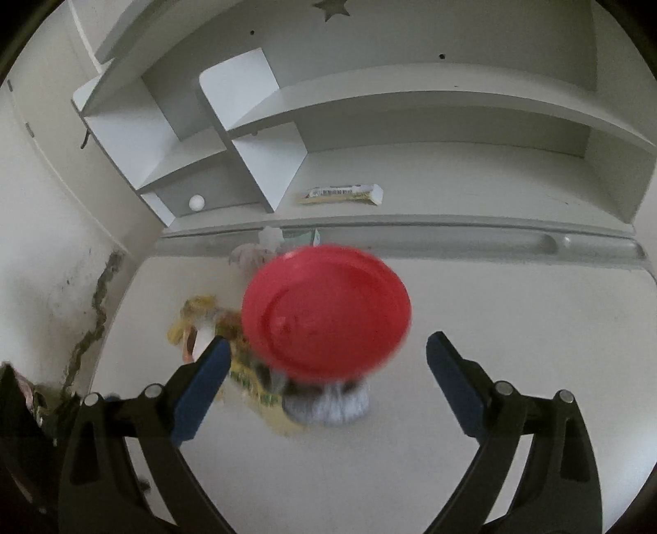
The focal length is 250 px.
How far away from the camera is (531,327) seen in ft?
0.46

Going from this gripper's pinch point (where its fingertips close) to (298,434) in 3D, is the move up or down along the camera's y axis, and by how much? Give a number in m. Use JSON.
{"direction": "down", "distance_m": 0.081}

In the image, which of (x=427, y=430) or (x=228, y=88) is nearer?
(x=427, y=430)

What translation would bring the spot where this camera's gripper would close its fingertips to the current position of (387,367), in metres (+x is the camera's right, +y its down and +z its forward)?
(0.038, 0.032, 0.034)

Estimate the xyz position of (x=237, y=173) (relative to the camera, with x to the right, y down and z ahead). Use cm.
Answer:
(-10.8, -11.1, 26.3)

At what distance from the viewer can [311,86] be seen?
8.72 inches

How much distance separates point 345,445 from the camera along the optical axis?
139 mm

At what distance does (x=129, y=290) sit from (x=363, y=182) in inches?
15.82

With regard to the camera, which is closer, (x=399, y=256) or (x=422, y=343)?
(x=422, y=343)

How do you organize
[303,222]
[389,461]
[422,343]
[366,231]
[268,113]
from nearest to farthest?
1. [389,461]
2. [422,343]
3. [268,113]
4. [366,231]
5. [303,222]

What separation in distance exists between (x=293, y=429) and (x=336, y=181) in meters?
0.27

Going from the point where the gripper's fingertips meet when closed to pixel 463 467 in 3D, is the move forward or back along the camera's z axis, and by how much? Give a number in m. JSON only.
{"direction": "back", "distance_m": 0.024}

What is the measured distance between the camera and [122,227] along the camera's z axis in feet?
2.81

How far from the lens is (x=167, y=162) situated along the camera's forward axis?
316 millimetres

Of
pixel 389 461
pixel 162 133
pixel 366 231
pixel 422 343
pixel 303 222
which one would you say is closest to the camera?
pixel 389 461

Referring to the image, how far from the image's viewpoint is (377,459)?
5.01 inches

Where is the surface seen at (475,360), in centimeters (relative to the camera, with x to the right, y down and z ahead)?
(10.0, 6.3, 14.5)

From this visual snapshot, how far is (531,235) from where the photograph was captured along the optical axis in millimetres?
181

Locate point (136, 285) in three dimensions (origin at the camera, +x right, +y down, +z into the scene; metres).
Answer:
(-0.317, 0.026, 0.321)

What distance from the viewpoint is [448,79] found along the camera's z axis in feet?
0.51

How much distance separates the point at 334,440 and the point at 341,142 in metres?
0.35

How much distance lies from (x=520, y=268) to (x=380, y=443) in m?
0.18

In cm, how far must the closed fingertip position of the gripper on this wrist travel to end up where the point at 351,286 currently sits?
3.1

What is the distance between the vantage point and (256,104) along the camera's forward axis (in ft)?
0.75

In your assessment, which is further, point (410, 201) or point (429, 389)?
point (410, 201)

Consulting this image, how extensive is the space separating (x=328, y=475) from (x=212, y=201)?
344 millimetres

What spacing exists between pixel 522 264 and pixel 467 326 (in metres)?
0.08
